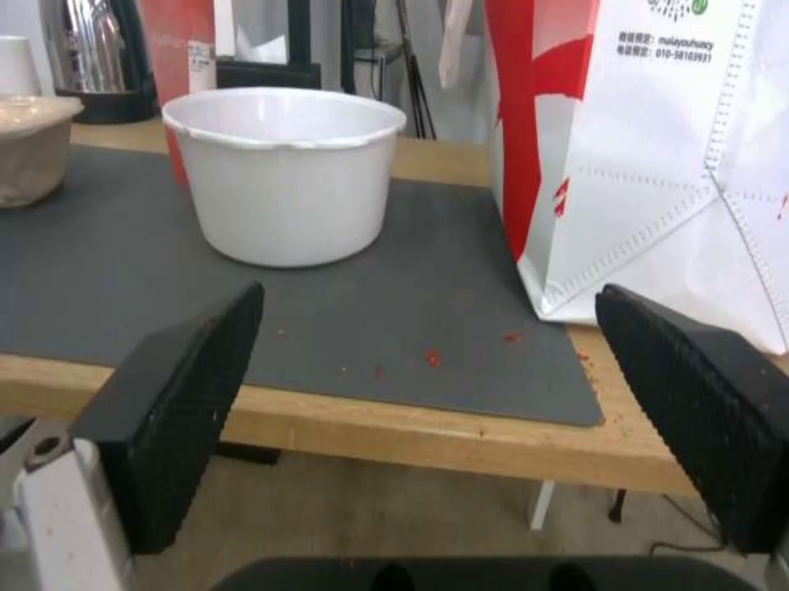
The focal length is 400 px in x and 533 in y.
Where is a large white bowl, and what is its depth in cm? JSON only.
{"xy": [283, 173], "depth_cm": 31.7}
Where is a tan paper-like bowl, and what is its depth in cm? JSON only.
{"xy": [28, 148], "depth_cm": 39.6}
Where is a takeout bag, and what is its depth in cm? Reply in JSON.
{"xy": [658, 156], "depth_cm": 27.2}
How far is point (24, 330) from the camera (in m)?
0.273
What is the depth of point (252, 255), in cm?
35.8
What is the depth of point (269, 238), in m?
0.347
